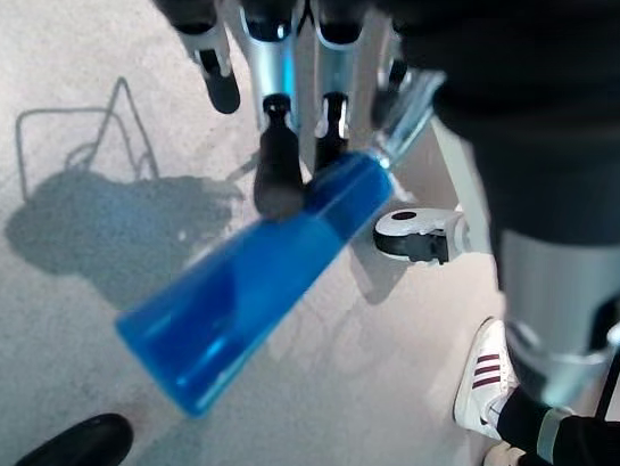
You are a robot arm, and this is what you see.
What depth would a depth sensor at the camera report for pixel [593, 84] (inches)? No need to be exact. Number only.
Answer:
3
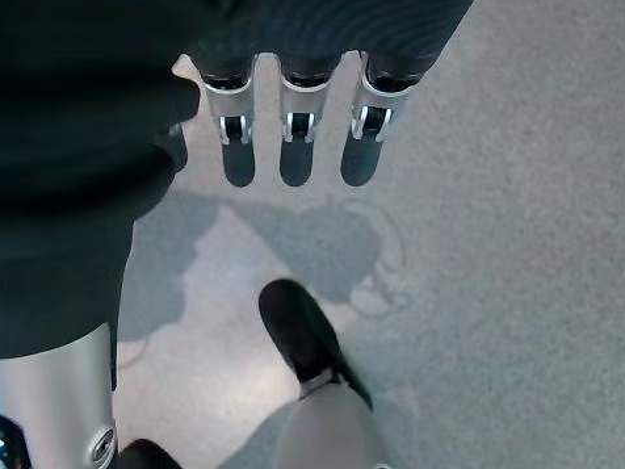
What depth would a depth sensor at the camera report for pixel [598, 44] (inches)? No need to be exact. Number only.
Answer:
21
